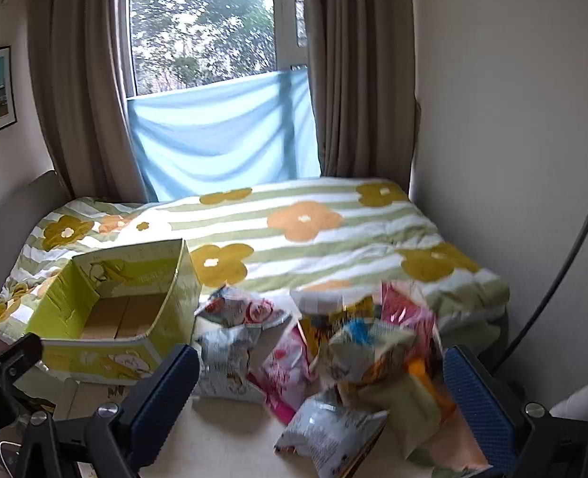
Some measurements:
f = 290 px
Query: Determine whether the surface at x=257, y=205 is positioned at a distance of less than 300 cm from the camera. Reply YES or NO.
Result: YES
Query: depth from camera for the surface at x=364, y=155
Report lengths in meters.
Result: 1.463 m
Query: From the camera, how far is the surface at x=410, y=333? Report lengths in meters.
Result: 0.286 m
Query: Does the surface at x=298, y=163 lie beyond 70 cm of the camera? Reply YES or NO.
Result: YES
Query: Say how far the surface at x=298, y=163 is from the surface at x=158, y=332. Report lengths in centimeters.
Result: 143.2 cm
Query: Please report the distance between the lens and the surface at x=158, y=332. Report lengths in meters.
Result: 0.334 m
